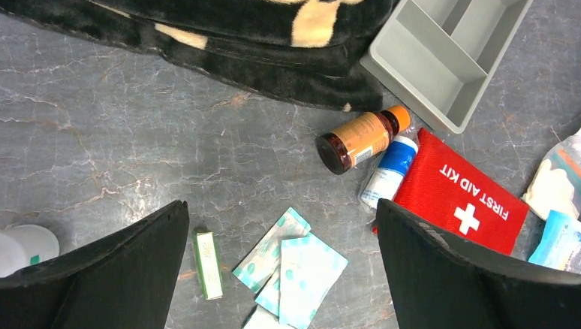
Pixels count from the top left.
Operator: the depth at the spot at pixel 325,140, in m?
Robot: Roughly 0.321 m
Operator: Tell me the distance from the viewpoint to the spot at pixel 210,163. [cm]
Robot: Roughly 31.8 cm
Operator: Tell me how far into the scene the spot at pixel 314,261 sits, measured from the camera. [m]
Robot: Roughly 0.338 m
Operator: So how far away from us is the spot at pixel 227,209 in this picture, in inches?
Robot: Roughly 12.6 in
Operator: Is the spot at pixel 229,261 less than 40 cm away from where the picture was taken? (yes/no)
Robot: Yes
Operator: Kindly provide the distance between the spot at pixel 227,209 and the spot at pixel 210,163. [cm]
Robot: Roughly 4.8 cm
